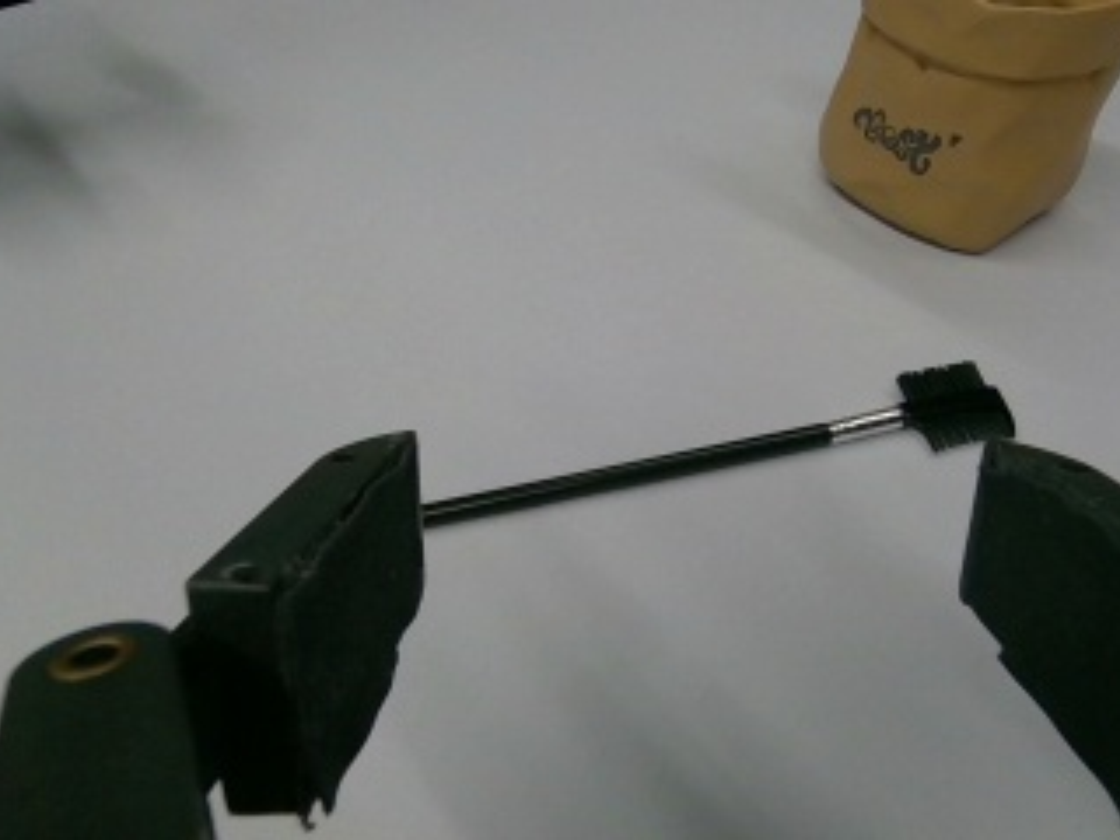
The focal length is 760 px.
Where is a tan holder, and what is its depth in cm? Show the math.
Pixel: (978, 78)
Edge pixels: (851, 52), (1088, 139)
Size in the image = sqrt((1088 - 851)**2 + (139 - 52)**2) = 252 px
Real size ~ 7.6 cm
Depth = focal length * real size / size in the image = 760 * 7.6 / 252 = 22.9 cm
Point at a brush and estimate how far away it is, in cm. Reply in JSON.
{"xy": [950, 411], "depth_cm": 20.3}
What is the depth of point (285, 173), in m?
0.315
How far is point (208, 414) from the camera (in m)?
0.226
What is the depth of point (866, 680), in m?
0.159
